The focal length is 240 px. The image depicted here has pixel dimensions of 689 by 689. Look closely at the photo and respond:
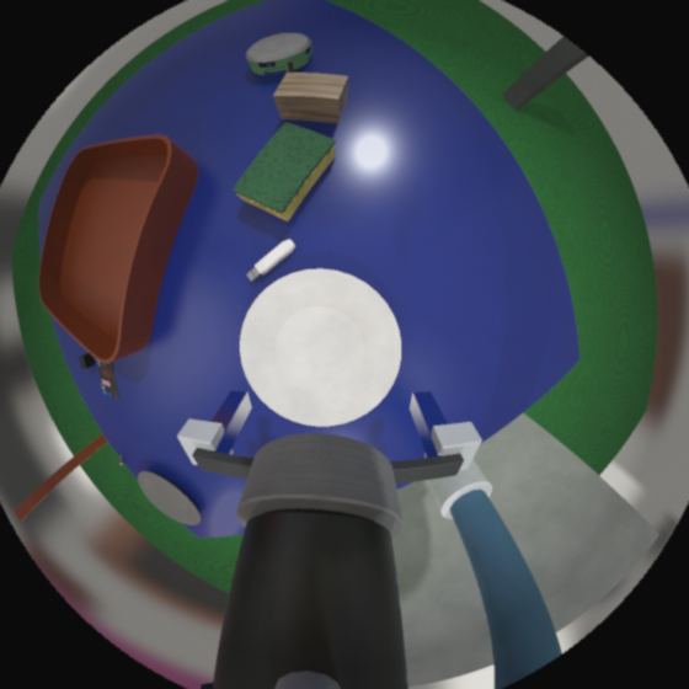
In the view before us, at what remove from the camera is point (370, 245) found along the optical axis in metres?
0.21

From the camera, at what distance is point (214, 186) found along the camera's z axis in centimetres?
18.7

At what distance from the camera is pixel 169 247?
19.6cm

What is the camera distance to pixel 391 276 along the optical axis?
21.6 cm

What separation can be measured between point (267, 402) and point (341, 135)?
29.3cm

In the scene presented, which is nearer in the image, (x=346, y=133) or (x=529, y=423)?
(x=346, y=133)

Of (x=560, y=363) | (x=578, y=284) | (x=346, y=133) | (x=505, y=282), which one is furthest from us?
(x=578, y=284)

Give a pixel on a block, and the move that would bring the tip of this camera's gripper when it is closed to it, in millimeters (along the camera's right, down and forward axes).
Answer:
[311, 96], offset (-20, -271, -19)

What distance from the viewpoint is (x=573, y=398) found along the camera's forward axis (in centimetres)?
136.0

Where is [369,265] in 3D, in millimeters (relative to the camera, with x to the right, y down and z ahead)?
(24, -75, 213)

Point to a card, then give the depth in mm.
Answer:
(108, 379), 234 mm

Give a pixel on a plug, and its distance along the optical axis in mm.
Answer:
(271, 260), 199 mm

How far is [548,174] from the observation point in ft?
3.08

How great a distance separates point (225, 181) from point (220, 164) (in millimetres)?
28

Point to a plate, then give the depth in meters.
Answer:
(320,347), 0.226 meters

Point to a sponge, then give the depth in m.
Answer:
(286, 170), 0.163 m

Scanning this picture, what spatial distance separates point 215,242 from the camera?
203 millimetres

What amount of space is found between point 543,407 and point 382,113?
2.08 meters

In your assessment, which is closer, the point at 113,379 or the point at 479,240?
the point at 479,240

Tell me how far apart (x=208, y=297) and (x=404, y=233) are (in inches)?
8.23

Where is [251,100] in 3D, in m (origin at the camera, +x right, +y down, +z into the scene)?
(-0.113, -0.298, 0.158)

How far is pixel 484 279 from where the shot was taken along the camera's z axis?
21.7 centimetres

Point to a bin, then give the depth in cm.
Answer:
[115,240], 18.7 cm
